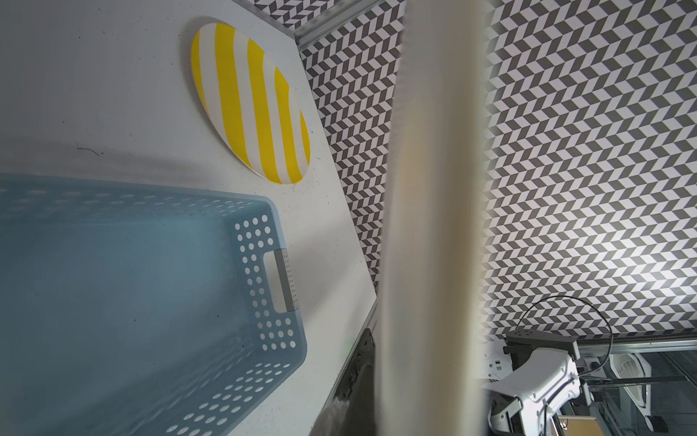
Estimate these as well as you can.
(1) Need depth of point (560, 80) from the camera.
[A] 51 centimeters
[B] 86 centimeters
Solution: [A] 51 centimeters
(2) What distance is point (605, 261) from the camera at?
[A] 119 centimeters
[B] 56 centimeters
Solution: [B] 56 centimeters
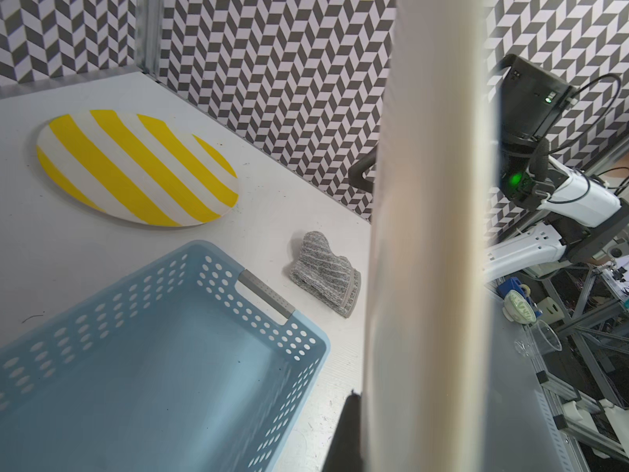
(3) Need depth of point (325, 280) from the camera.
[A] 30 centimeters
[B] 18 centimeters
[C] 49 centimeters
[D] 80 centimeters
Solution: [C] 49 centimeters
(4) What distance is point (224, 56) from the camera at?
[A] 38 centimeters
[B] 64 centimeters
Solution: [B] 64 centimeters
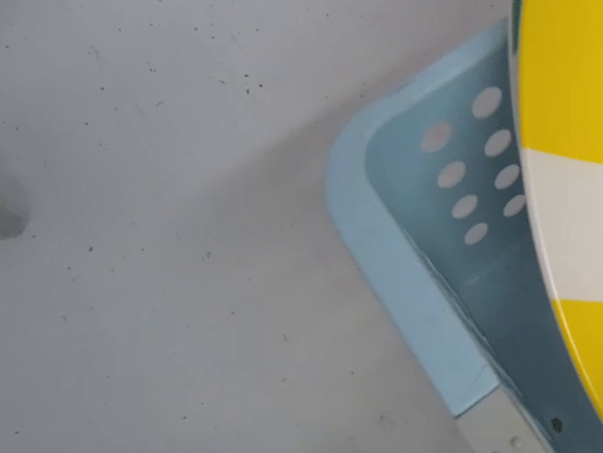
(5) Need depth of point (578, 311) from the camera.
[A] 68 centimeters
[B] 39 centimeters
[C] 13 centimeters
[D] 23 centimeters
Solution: [C] 13 centimeters
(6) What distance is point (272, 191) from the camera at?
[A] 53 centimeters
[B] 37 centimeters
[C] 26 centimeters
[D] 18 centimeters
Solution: [C] 26 centimeters
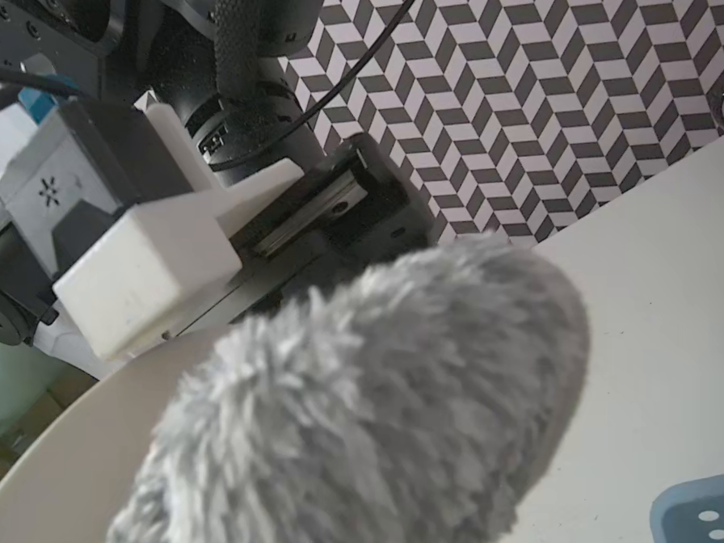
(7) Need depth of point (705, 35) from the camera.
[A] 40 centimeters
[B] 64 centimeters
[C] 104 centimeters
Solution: [B] 64 centimeters
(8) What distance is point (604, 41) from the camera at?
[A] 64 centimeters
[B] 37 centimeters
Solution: [A] 64 centimeters
